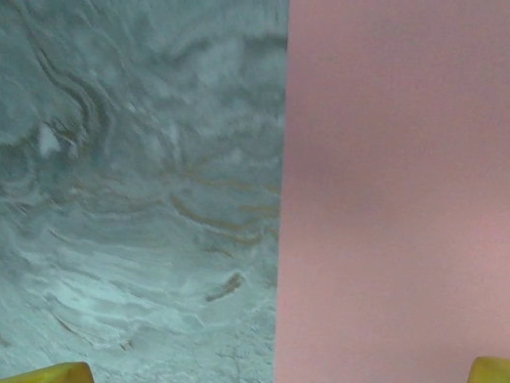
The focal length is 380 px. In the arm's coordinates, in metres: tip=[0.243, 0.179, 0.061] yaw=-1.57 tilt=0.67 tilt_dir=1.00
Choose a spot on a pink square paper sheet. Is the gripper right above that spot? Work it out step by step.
Pink square paper sheet: pixel (433, 225)
Where the gripper would land: (357, 323)
Error right in the picture ≈ 0.025 m
Error up in the picture ≈ 0.035 m
Picture right, in the arm's axes = (cos(yaw), sin(yaw)) = (cos(-1.57), sin(-1.57)) = (0.001, -1.000)
Picture up, in the arm's axes = (-sin(yaw), cos(yaw)) = (1.000, 0.001)
Move = error right × picture right + error up × picture up = 0.025 × (0.001, -1.000) + 0.035 × (1.000, 0.001) = (0.035, -0.025) m
Goal = tip + move = (0.243, 0.179) + (0.035, -0.025) = (0.278, 0.154) m
Distance to move = √(0.035² + (-0.025)²) = 0.043 m
Lined up (within 0.02 m)? 0.043 ≥ 0.02, so no
